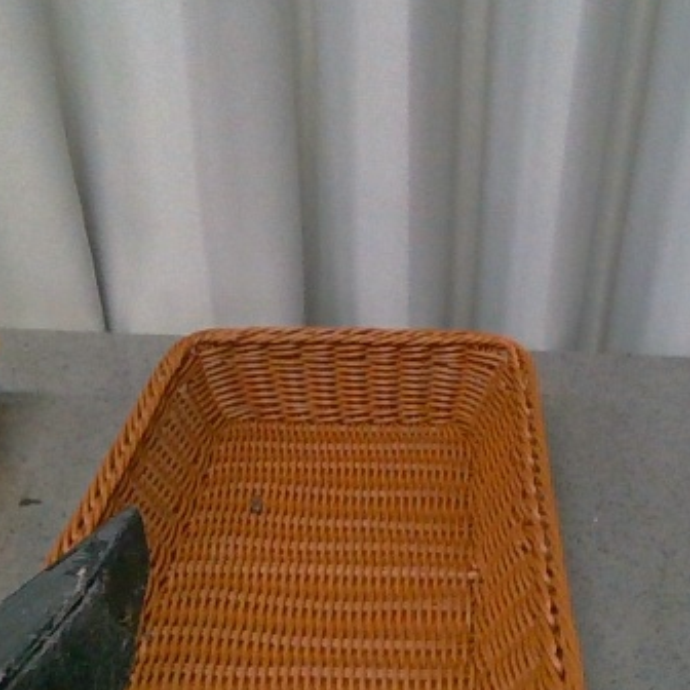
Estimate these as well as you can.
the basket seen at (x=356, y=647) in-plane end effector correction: 31mm to the left, 263mm down
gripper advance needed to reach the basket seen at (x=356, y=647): 199mm
